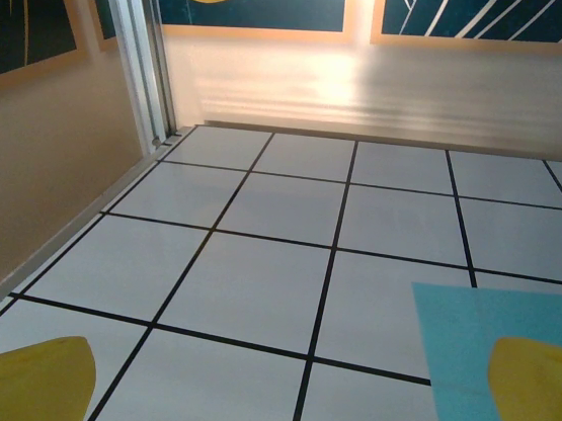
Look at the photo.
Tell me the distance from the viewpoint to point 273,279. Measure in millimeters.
Point 273,279 sits about 282mm away.
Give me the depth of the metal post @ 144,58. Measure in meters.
It's roughly 0.470m from the lens.
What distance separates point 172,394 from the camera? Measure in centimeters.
I'd estimate 21.1cm.
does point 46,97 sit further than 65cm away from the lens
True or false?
False
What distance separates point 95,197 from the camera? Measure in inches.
Estimated at 16.9in.
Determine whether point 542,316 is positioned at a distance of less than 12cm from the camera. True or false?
False
